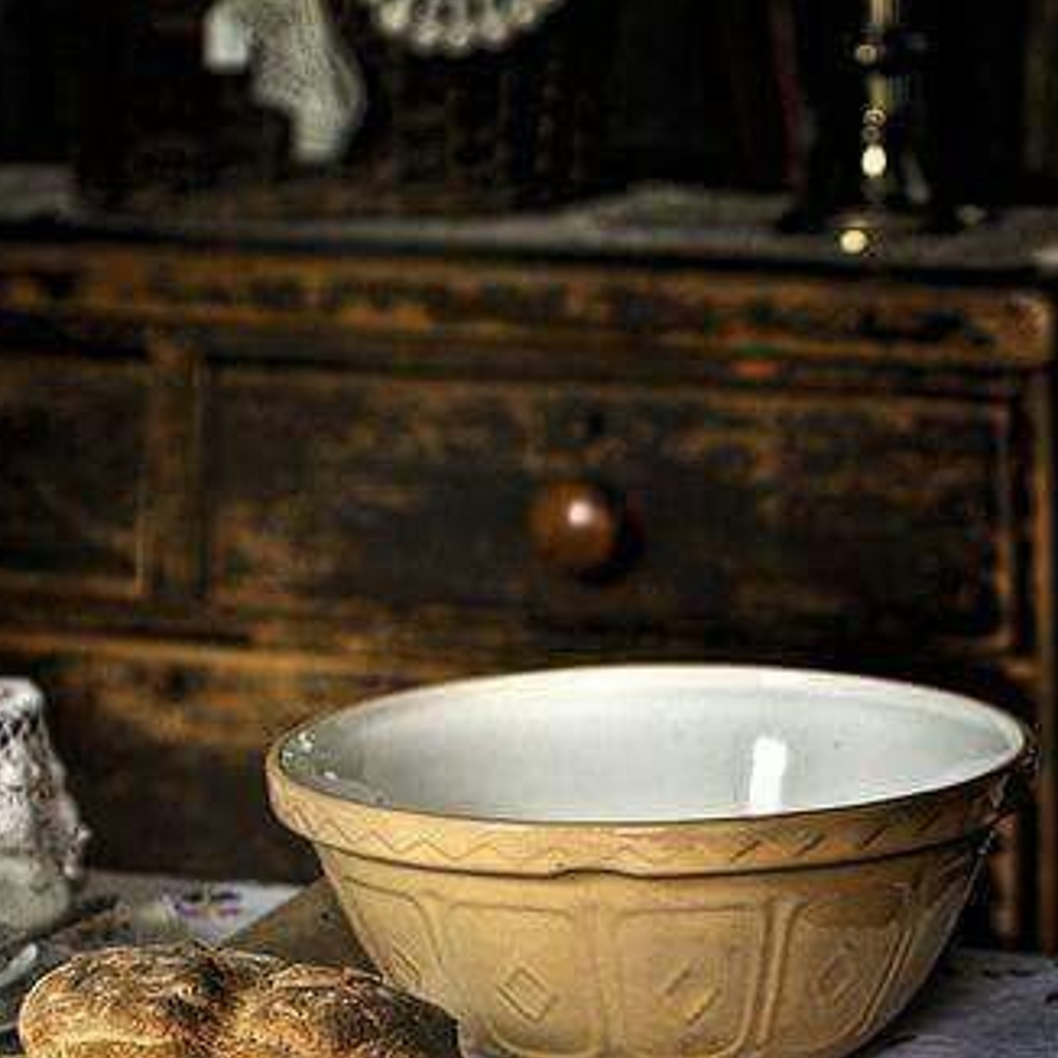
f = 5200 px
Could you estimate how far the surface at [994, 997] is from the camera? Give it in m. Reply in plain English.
It's 2.33m away.
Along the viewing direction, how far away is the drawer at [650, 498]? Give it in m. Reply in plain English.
Roughly 3.35m from the viewpoint.
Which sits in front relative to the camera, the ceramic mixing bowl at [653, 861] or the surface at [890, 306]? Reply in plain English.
The ceramic mixing bowl at [653, 861] sits closer.
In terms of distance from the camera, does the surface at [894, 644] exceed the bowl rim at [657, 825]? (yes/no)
yes
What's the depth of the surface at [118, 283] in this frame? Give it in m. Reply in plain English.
Around 3.50m.
